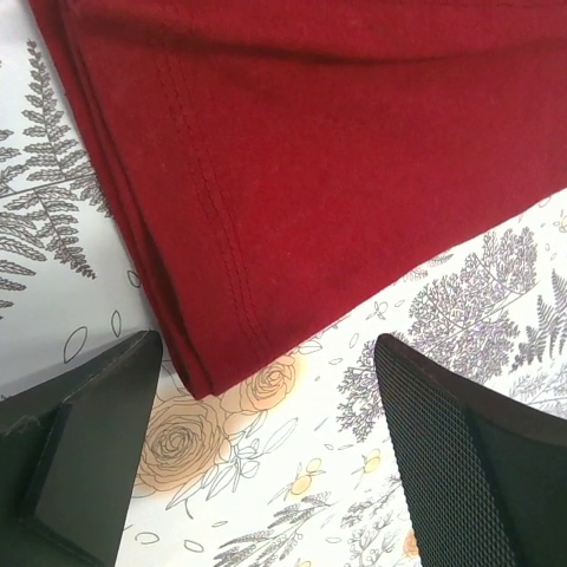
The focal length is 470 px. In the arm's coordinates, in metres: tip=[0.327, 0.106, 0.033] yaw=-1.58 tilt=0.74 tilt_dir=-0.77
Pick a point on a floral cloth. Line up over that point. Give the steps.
Floral cloth: pixel (267, 473)
Where the gripper would land: (244, 329)
Offset right in the picture ≈ 0.016 m
Offset up in the picture ≈ -0.079 m
Picture right, in the arm's axes = (cos(yaw), sin(yaw)) = (cos(-1.58), sin(-1.58)) = (-0.009, -1.000)
Picture up, in the arm's axes = (-sin(yaw), cos(yaw)) = (1.000, -0.009)
Move = offset right · picture right + offset up · picture up = 0.016 · (-0.009, -1.000) + (-0.079) · (1.000, -0.009) = (-0.079, -0.015) m
Target = tip + move = (0.327, 0.106) + (-0.079, -0.015) = (0.248, 0.091) m
Distance to move = √((-0.079)² + (-0.015)²) = 0.080 m
Lined up before moving (within 0.02 m)? 0.080 ≥ 0.02, so no
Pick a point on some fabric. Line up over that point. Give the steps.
Fabric: pixel (251, 130)
Where the gripper would land: (244, 329)
Offset right in the picture ≈ 0.006 m
Offset up in the picture ≈ 0.065 m
Picture right, in the arm's axes = (cos(yaw), sin(yaw)) = (cos(-1.58), sin(-1.58)) = (-0.009, -1.000)
Picture up, in the arm's axes = (-sin(yaw), cos(yaw)) = (1.000, -0.009)
Move = offset right · picture right + offset up · picture up = 0.006 · (-0.009, -1.000) + 0.065 · (1.000, -0.009) = (0.065, -0.007) m
Target = tip + move = (0.327, 0.106) + (0.065, -0.007) = (0.392, 0.099) m
Distance to move = √(0.065² + (-0.007)²) = 0.065 m
Lined up before moving (within 0.02 m)? 0.065 ≥ 0.02, so no
